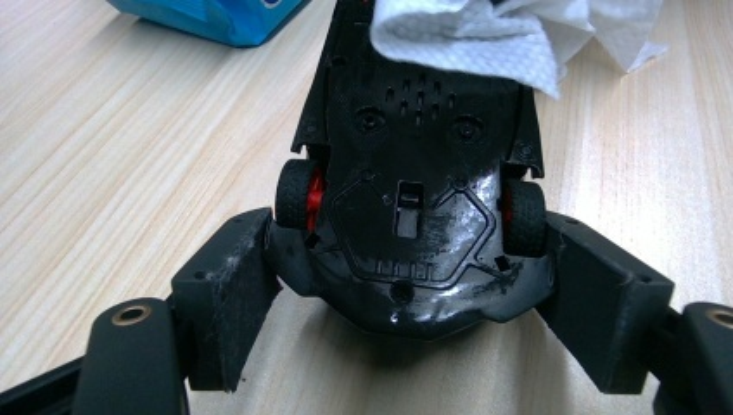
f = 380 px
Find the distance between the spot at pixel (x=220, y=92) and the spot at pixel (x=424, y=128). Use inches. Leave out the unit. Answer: 5.2
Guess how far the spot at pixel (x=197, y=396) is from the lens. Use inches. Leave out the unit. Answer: 3.7
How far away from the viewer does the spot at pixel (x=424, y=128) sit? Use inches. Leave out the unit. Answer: 3.5
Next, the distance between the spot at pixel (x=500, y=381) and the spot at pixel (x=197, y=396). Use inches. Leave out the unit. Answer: 3.0
